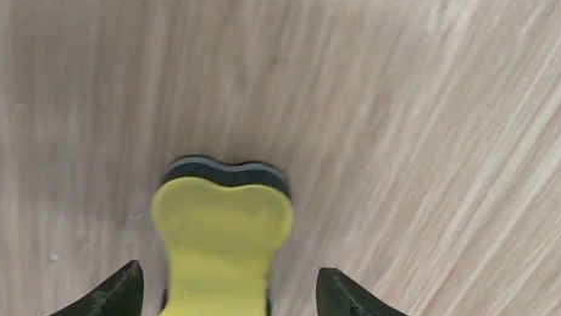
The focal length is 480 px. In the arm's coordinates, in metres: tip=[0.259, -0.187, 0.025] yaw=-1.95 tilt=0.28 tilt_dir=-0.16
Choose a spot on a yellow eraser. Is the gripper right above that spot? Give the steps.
Yellow eraser: pixel (222, 216)
Where the gripper would land: (233, 272)
Offset right in the picture: about -0.002 m
Offset up in the picture: about 0.022 m
Picture right, in the arm's axes = (cos(yaw), sin(yaw)) = (cos(-1.95), sin(-1.95)) = (-0.370, -0.929)
Picture up, in the arm's axes = (-sin(yaw), cos(yaw)) = (0.929, -0.370)
Move = offset right * picture right + offset up * picture up = -0.002 * (-0.370, -0.929) + 0.022 * (0.929, -0.370) = (0.021, -0.006) m
New position = tip + move = (0.259, -0.187) + (0.021, -0.006) = (0.280, -0.193) m
Length of the move = sqrt(0.021^2 + (-0.006)^2) = 0.022 m
Lined up (within 0.02 m)? 0.022 >= 0.02, so no
